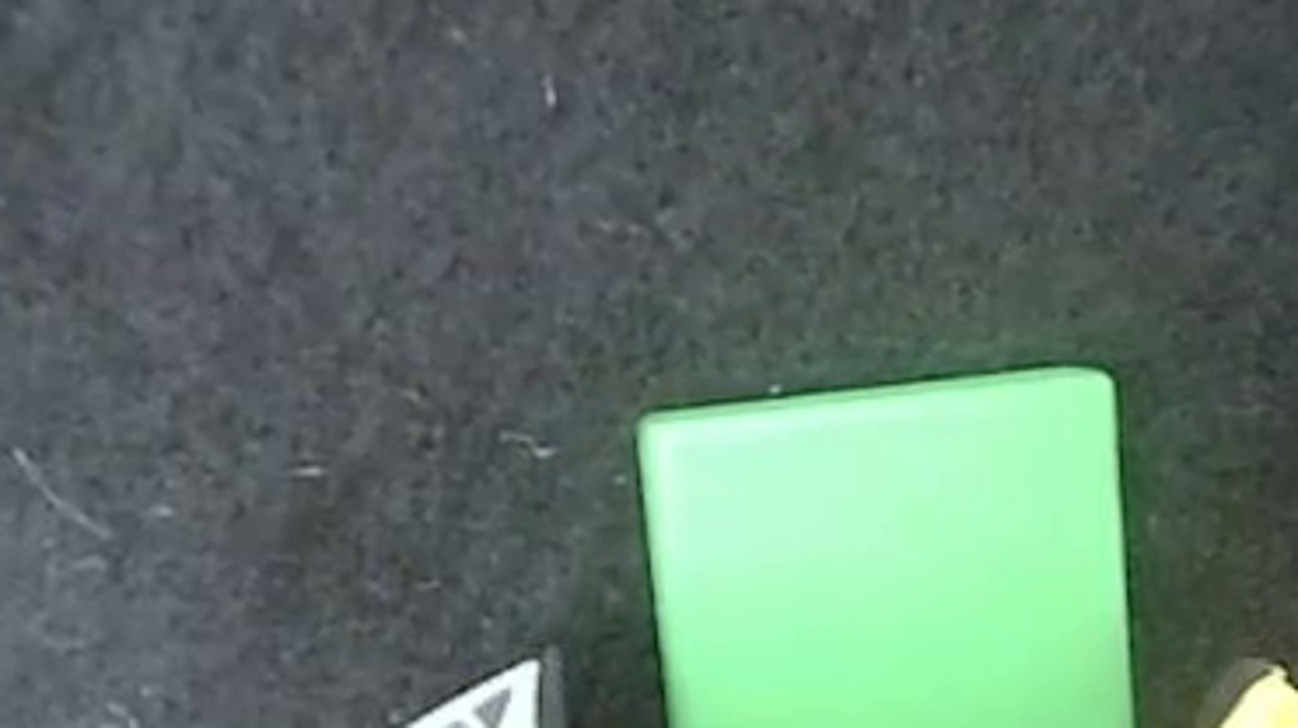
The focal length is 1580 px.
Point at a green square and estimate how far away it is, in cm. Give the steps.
Position in the image: (890, 617)
Edges: (658, 646), (1128, 596)
Span in pixels = √((1128 - 658)² + (646 - 596)²) = 473 px
Physical span ≈ 3.8 cm
Distance from the camera = focal length · physical span / span in pixels = 1580 · 3.8 / 473 = 12.7 cm
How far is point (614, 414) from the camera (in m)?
0.13
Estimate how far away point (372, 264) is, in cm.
13.1
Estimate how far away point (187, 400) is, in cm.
13.1
